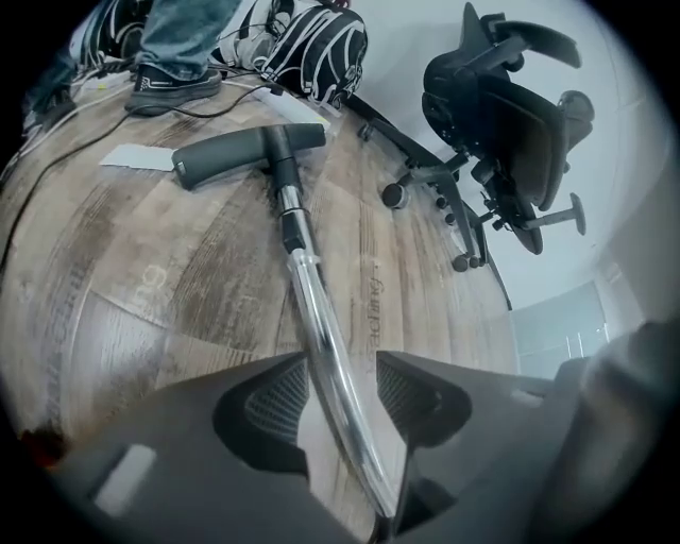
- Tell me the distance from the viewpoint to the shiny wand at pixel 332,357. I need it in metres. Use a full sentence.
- Looking through the camera, the shiny wand at pixel 332,357 is about 0.143 meters away.
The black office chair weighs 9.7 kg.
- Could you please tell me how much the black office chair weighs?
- The black office chair weighs 9.7 kg.
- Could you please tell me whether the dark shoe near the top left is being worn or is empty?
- Being worn
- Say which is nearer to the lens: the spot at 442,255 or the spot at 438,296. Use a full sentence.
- The spot at 442,255 and the spot at 438,296 differ in depth, and the closer of them is the spot at 438,296.
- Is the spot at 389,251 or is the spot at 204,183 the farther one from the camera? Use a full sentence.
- Of the spot at 389,251 and the spot at 204,183, the one sitting further away is the spot at 389,251.
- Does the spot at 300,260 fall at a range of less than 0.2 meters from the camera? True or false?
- True
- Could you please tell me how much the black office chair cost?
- I'm sorry, but the chair's price can't be told from this photo.
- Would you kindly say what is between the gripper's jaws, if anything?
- A shiny metal tube
